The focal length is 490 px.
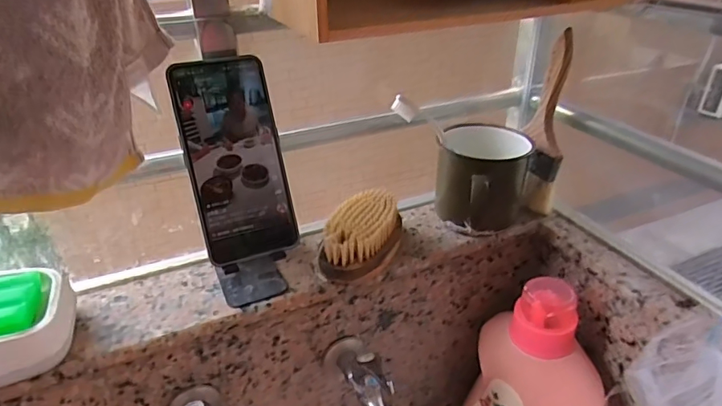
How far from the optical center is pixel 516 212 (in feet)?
1.723

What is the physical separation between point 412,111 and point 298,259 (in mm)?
184

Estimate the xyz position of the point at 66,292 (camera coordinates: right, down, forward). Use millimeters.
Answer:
(-238, 72, 395)

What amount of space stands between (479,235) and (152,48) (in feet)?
1.158

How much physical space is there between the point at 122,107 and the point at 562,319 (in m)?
0.426

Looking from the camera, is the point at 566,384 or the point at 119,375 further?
the point at 566,384

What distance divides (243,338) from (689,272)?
41.0 centimetres

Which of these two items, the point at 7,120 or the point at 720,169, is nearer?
the point at 7,120

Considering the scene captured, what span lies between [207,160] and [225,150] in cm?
1.6

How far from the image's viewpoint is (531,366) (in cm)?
49.8

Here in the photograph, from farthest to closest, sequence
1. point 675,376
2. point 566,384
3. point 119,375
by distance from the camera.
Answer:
point 566,384 > point 119,375 > point 675,376

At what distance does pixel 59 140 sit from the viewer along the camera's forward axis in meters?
0.332

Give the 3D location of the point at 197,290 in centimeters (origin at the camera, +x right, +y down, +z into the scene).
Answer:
(-14.9, 7.9, 44.7)

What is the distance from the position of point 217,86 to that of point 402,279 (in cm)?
25.5

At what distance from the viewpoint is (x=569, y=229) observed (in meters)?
0.533

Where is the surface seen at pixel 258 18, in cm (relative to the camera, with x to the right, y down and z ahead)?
(-8.4, -15.2, 40.7)

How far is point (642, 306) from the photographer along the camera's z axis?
0.438 m

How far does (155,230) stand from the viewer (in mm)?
449

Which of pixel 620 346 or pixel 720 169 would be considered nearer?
pixel 720 169

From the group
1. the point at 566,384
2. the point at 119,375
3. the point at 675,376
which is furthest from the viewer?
the point at 566,384

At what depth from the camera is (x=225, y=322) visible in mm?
418

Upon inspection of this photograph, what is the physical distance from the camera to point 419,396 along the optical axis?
2.014 feet

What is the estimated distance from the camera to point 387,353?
0.548m
